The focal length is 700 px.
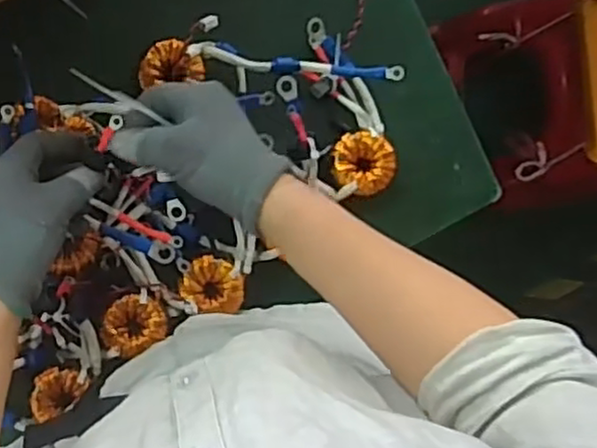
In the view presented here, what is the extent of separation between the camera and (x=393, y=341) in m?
0.47

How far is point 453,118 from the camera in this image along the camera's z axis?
0.71 metres

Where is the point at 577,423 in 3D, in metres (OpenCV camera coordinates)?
(0.133, 0.100, 0.380)

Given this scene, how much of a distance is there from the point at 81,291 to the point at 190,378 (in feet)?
0.72

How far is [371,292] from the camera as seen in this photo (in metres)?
0.46

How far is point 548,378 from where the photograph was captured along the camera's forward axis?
0.42 metres

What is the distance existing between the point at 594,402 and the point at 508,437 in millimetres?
45

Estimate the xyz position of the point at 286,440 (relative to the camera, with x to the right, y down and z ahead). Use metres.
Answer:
(-0.007, 0.100, 0.326)

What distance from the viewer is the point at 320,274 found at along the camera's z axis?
467 mm

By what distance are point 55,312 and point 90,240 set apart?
0.211 feet

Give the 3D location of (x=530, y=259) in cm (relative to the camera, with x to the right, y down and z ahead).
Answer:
(46.7, 7.8, 161.1)

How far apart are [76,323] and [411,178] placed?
1.136ft

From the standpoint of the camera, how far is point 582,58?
42.12 inches

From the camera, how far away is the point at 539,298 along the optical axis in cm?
165.7

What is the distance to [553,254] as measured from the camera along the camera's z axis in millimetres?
1601

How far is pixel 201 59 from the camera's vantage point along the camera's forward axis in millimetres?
609
